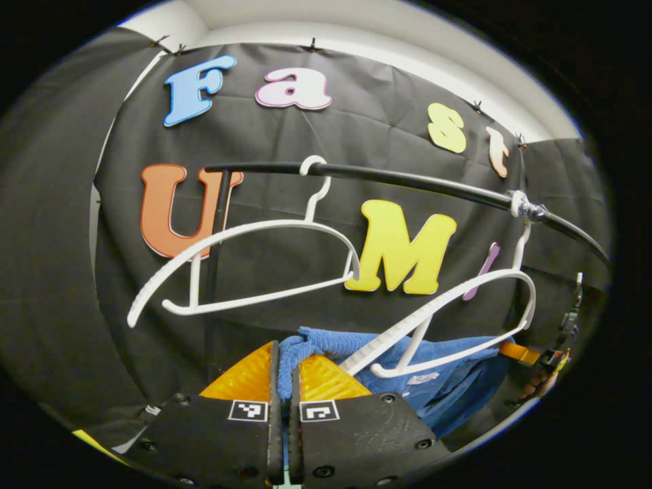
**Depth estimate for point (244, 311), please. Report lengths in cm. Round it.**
49 centimeters

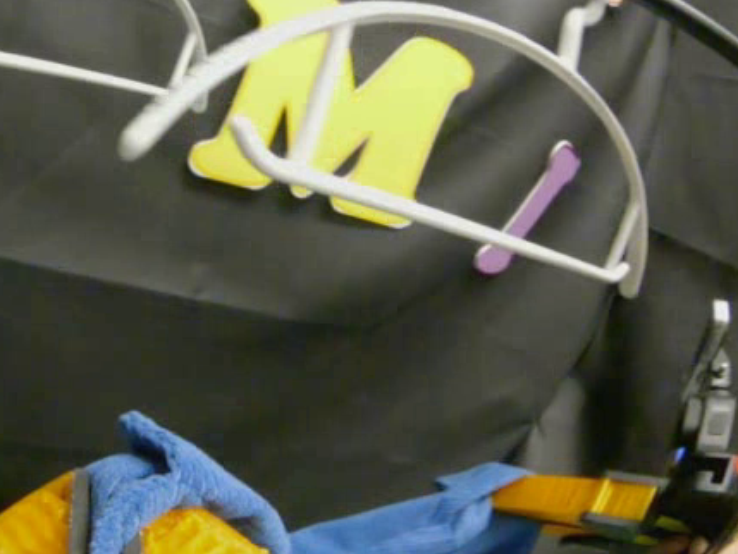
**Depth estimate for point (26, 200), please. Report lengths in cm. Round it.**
46 centimeters

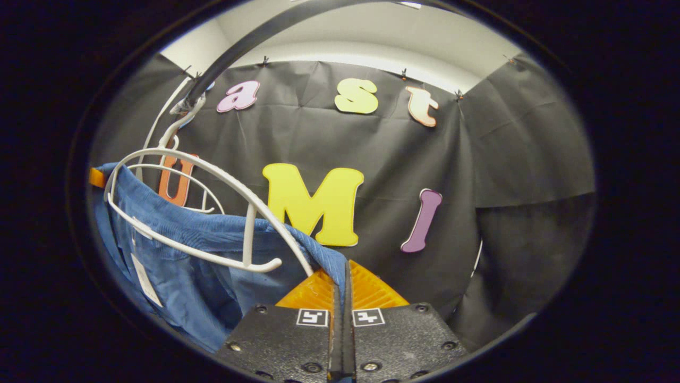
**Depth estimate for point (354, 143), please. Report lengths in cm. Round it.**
60 centimeters

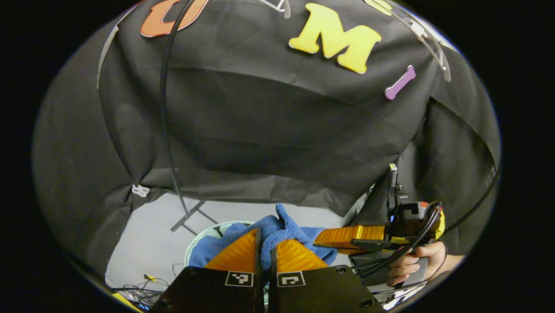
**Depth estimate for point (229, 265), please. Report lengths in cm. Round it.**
7 centimeters

